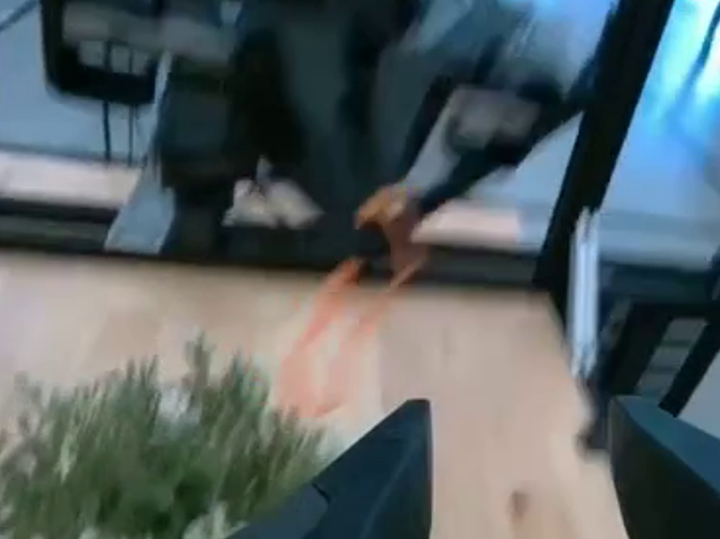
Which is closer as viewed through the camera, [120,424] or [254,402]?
[120,424]

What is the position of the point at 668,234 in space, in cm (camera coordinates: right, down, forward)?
(128.9, -15.2, 251.4)

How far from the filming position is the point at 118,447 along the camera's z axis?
0.732 feet

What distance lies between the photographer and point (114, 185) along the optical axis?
29.35 inches

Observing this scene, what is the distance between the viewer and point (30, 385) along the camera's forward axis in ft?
1.673

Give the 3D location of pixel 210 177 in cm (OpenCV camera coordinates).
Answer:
(-12.6, -7.9, 58.5)

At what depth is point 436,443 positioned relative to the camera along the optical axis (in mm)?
492

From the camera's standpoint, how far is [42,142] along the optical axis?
248.7cm

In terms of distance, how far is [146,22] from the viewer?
0.718 ft

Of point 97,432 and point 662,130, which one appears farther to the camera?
point 662,130

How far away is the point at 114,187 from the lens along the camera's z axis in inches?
29.20

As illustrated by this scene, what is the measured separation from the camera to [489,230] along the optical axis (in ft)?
2.471

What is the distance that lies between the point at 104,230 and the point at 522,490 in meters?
0.461

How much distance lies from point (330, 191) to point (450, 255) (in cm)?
49.9

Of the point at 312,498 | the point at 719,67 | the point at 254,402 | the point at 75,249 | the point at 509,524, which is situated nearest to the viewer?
the point at 312,498

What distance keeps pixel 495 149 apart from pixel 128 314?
1.371ft

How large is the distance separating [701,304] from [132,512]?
64.0 centimetres

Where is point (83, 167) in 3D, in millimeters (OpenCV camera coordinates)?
(-303, -112, 770)

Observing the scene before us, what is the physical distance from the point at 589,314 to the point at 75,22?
0.505 meters

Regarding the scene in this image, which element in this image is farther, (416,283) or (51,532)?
(416,283)

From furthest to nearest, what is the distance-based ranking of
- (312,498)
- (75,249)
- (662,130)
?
(662,130) > (75,249) > (312,498)

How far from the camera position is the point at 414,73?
0.699ft

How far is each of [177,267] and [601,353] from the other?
1.539ft
